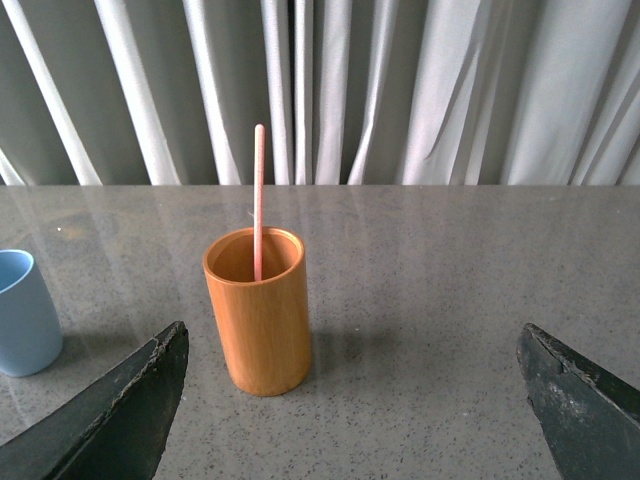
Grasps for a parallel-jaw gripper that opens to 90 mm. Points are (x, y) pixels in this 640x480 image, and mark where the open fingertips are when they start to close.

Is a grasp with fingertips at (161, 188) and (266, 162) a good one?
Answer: No

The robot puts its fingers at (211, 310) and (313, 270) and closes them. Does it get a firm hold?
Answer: Yes

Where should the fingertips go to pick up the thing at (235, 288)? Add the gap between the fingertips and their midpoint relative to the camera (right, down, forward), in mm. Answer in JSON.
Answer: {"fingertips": [[200, 269], [308, 254]], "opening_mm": 90, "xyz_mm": [-54, 15, 333]}

